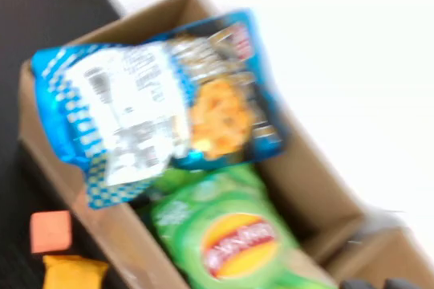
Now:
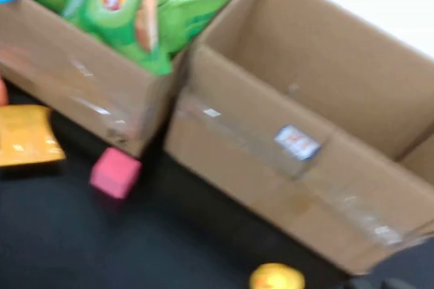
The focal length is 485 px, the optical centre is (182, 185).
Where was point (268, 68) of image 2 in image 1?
hidden
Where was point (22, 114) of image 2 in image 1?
[76, 275]
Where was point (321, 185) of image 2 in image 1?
out of view
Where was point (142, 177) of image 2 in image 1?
out of view
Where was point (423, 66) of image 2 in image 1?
out of view
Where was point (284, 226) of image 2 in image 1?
out of view
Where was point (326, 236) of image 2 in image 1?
out of view
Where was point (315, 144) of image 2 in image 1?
out of view
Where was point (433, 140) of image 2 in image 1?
out of view
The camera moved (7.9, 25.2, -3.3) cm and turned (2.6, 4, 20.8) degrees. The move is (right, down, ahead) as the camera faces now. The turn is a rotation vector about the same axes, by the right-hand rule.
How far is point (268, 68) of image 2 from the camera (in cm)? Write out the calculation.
Same point in image 1: hidden, so can't triangulate
Estimated depth ≈ 68.5 cm
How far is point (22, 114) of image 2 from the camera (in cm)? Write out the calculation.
Same point in image 1: (76, 275)
Lens distortion: small
With the camera's turn undone = (76, 275) rotated by (-2.6, -4, -20.8) degrees = (84, 338)
Shift in y = 338 - 114 = 224 px
Pixels from centre = 338 - 185 = 153 px
Depth = (focal length * move down - pixels from centre * move ahead) / shift = (485 * 25.2 - 153 * (-3.3)) / 224 = (12222 - (-504.9)) / 224 = 12726.9 / 224 = 56.8 cm
